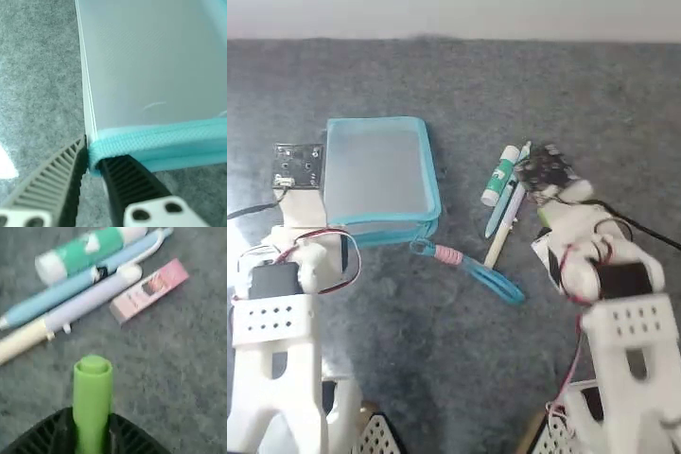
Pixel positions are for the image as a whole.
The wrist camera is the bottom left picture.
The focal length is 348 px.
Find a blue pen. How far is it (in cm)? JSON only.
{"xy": [84, 277], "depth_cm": 23.0}
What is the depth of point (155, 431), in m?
0.230
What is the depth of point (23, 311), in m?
0.217
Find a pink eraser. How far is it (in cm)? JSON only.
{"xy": [149, 290], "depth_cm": 23.5}
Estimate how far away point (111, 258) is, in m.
0.238
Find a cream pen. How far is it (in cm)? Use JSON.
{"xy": [46, 328], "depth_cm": 21.7}
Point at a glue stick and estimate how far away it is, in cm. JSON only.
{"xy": [91, 244], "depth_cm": 22.9}
